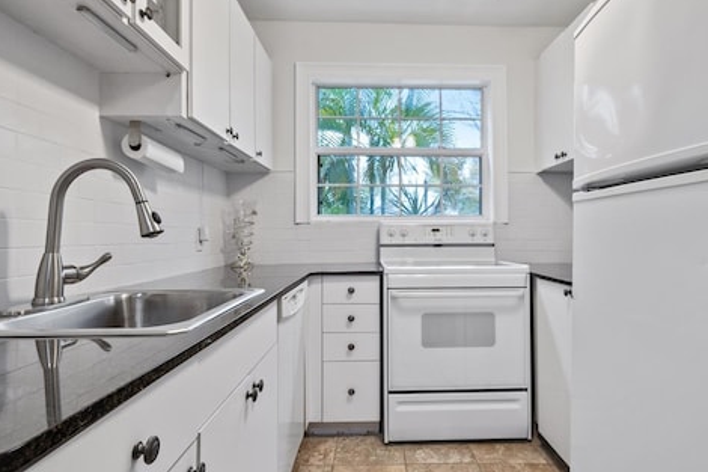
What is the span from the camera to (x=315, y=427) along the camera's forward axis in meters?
2.44

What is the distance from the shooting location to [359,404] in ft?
7.76

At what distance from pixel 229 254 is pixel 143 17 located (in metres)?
1.79

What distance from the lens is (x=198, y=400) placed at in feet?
2.88

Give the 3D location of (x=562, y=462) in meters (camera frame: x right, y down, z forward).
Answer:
(0.98, 1.06, 1.92)

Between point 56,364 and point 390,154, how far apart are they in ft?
8.55

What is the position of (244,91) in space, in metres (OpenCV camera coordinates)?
(-0.54, -0.73, 2.25)

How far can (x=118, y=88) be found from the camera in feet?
5.21

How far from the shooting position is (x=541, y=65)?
2.76m

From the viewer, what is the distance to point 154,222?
1.17 m

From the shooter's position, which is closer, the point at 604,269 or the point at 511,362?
the point at 604,269

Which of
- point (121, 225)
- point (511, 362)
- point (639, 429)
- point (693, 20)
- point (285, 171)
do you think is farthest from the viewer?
point (285, 171)

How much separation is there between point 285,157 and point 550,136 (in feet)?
5.71

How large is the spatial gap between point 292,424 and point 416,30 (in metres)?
2.55

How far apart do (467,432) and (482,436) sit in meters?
0.09

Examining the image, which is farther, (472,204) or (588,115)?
(472,204)

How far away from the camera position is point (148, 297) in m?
1.55

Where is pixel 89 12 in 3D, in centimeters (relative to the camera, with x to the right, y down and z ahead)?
(-67, -58, 119)

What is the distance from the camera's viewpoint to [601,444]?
0.96m

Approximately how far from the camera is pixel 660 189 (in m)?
0.76

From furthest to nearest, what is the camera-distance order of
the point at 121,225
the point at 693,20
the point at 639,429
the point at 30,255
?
the point at 121,225 > the point at 30,255 > the point at 639,429 > the point at 693,20

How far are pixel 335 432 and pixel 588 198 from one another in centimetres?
197
